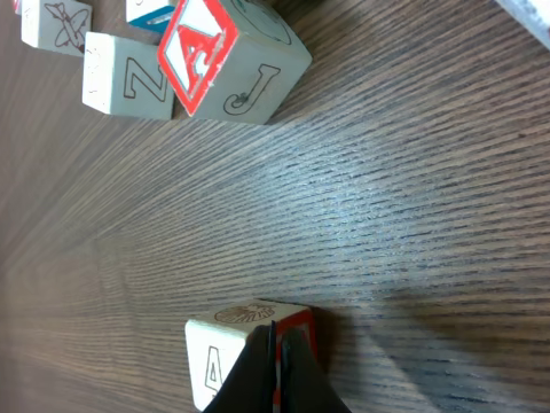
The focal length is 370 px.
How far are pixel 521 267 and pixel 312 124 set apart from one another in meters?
0.068

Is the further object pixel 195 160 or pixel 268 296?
pixel 195 160

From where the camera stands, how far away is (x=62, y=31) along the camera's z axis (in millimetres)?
216

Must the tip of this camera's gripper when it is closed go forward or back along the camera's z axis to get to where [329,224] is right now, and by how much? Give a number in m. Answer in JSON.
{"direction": "forward", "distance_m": 0.020}

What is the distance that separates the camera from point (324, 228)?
11.7 centimetres

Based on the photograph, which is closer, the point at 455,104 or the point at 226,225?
the point at 455,104

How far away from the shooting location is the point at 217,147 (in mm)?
151

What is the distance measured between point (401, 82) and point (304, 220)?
0.051 meters

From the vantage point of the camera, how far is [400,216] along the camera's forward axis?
9.9 centimetres

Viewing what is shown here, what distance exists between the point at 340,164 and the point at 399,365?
0.193 feet

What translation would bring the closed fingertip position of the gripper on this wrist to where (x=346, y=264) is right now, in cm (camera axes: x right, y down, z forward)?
(2.1, -1.7, 1.7)

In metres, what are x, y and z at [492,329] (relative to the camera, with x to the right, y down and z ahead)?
(0.050, 0.029, 0.085)

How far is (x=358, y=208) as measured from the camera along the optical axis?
4.24 inches

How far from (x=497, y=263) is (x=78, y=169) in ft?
0.863

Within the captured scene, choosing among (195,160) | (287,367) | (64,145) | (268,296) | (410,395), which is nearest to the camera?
(287,367)

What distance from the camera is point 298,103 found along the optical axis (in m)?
0.120

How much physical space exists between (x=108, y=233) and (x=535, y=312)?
22.3 centimetres

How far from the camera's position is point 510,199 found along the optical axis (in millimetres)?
81

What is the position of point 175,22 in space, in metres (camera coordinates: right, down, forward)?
(-0.030, -0.055, 0.111)

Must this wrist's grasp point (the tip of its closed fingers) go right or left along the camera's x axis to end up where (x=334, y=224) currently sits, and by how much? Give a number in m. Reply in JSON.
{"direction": "right", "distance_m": 0.018}

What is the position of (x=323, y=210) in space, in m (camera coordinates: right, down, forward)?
(0.015, 0.001, 0.116)

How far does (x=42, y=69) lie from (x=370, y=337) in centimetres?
32.7

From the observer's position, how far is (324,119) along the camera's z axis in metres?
0.113

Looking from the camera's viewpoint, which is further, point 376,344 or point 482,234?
point 376,344

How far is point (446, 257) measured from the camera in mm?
92

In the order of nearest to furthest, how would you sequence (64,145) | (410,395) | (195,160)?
(410,395) → (195,160) → (64,145)

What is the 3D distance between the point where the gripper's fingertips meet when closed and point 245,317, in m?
0.026
